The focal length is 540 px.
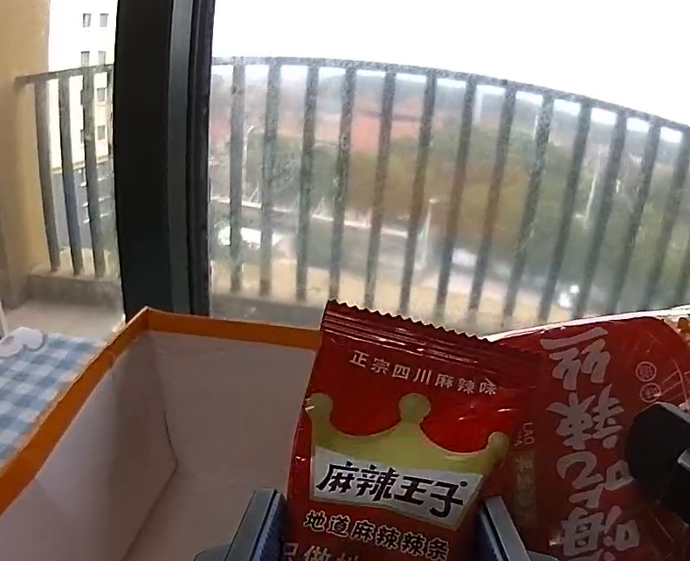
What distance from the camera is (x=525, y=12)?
481 mm

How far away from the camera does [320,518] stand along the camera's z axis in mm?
105

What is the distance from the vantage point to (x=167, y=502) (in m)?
0.28

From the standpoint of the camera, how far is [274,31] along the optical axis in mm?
529

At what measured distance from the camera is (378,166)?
0.57m

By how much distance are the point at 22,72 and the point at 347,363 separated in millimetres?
2285

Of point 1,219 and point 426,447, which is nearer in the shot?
point 426,447

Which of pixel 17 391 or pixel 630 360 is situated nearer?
pixel 630 360

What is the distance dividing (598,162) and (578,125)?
4.6cm

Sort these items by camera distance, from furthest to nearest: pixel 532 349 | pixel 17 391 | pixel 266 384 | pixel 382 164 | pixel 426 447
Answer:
pixel 382 164 → pixel 17 391 → pixel 266 384 → pixel 532 349 → pixel 426 447

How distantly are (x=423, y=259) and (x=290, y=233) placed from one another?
0.502 feet

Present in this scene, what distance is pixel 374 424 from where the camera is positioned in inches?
4.92

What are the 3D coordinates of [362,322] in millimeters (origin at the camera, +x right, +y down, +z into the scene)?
(5, 11, 142)

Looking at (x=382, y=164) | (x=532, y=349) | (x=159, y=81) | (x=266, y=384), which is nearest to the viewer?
(x=532, y=349)

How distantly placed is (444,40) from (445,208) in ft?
0.60

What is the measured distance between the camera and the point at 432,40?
0.51m

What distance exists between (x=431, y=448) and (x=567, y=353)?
0.154 ft

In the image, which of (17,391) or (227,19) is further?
(227,19)

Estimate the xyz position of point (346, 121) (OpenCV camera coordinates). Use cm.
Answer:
(0.0, -17.0, 55.8)

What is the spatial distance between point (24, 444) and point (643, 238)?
59.7 cm

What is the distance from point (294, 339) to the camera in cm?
26.2

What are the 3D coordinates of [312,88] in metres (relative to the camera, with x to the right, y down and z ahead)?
(-0.036, -0.205, 0.548)

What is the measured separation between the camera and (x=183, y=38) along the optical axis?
496mm
